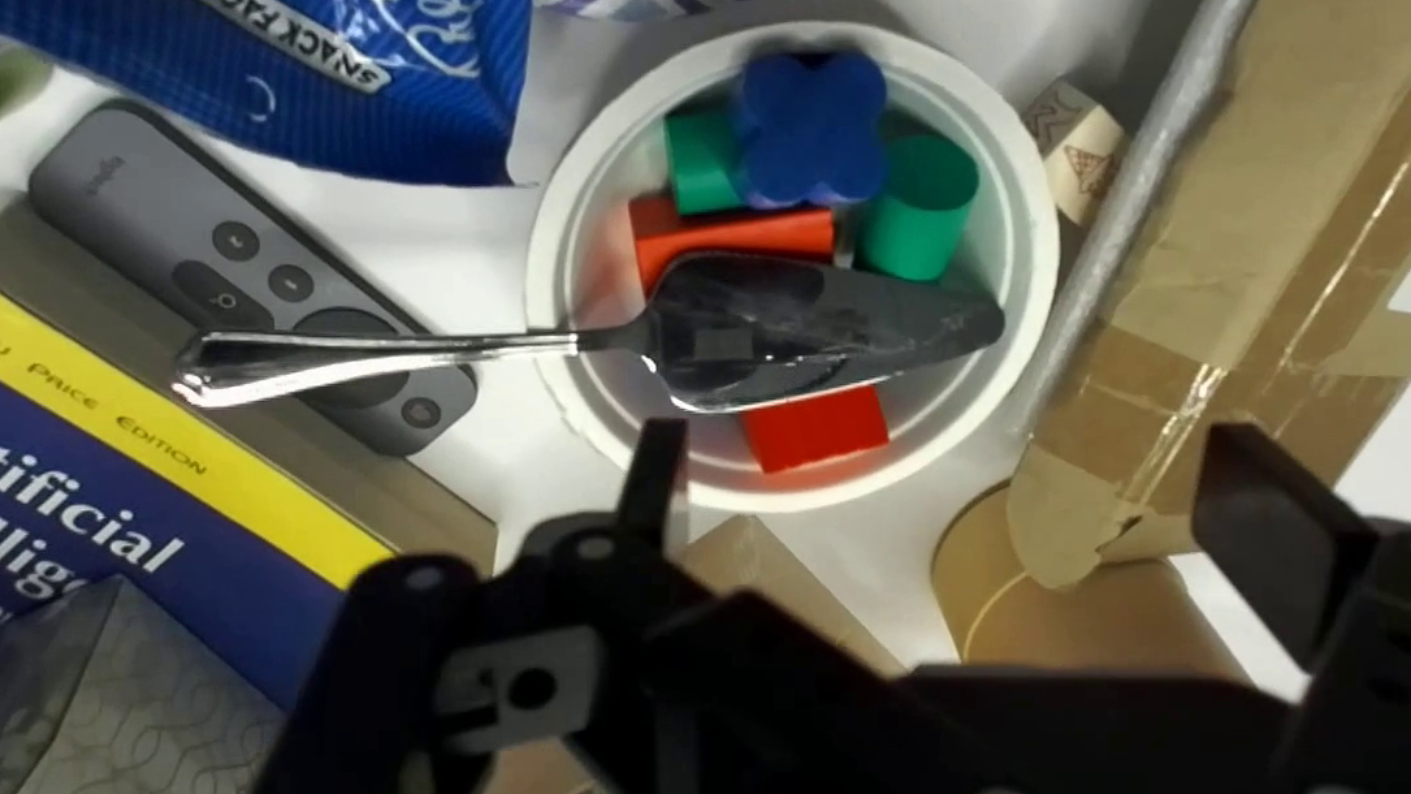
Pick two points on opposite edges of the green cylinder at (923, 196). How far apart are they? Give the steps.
Real span ≈ 4.2 cm
Edge pixels: (898, 276), (942, 137)
Apparent span = √((942 − 898)² + (276 − 137)²) = 146 px
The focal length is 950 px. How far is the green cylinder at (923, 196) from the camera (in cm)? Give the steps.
Distance from the camera = focal length × real span / apparent span = 950 × 4.2 / 146 = 27.3 cm
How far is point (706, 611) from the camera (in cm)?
9.6
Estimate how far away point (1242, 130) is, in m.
0.26
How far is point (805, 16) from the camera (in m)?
0.29
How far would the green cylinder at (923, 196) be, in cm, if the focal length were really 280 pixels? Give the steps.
Distance from the camera = focal length × real span / apparent span = 280 × 4.2 / 146 = 8.1 cm
